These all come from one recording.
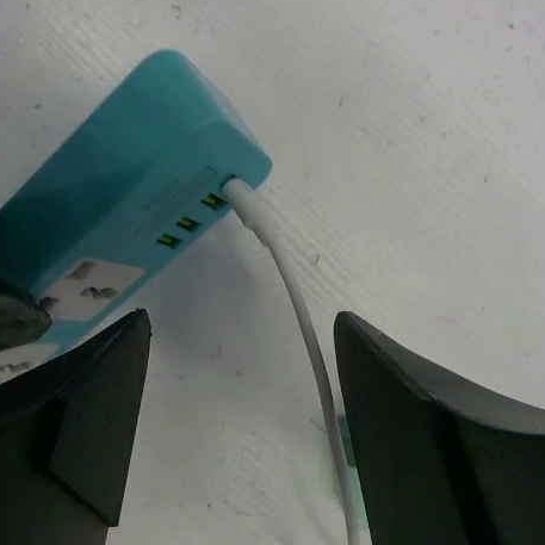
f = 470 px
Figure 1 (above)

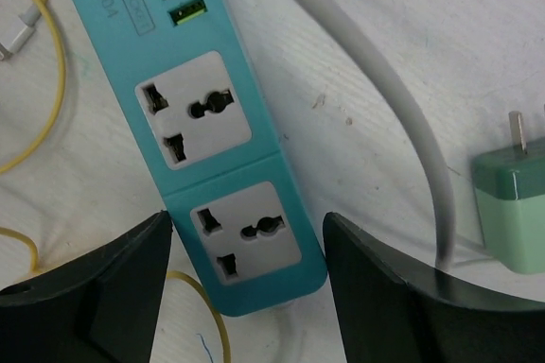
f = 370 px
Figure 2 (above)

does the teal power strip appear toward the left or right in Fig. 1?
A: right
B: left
B
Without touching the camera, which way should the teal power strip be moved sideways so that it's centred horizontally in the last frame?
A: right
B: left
A
